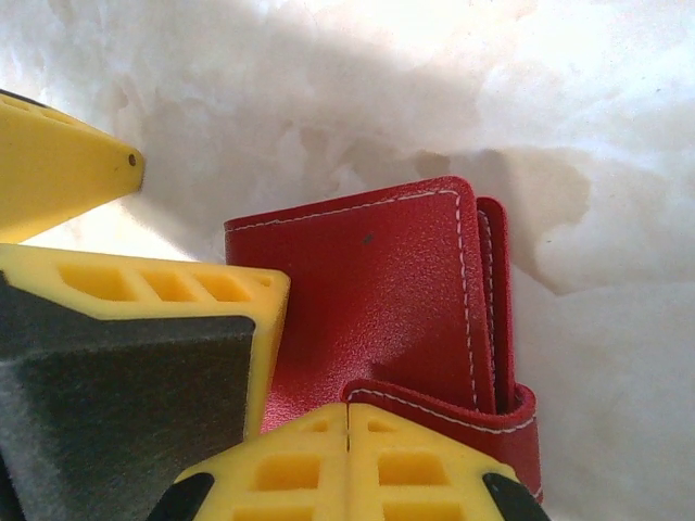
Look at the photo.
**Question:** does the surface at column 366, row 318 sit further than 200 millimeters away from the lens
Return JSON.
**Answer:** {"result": false}

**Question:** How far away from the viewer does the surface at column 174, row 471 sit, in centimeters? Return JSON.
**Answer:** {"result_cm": 7.1}

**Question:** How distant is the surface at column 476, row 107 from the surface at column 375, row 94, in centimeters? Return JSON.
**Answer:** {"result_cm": 2.7}

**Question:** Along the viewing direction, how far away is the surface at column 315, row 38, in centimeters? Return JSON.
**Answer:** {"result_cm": 11.9}

